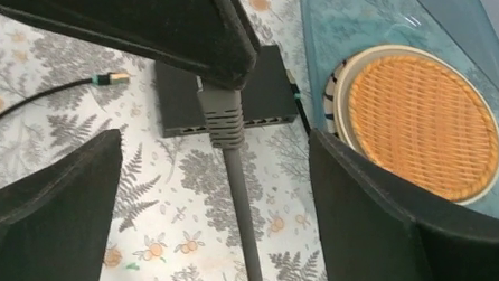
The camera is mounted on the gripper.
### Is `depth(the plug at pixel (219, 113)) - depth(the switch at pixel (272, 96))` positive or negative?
negative

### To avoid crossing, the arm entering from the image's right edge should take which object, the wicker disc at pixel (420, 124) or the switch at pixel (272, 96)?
the wicker disc

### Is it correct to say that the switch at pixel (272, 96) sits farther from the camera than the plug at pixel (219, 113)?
yes

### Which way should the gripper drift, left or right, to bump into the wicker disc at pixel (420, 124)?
right

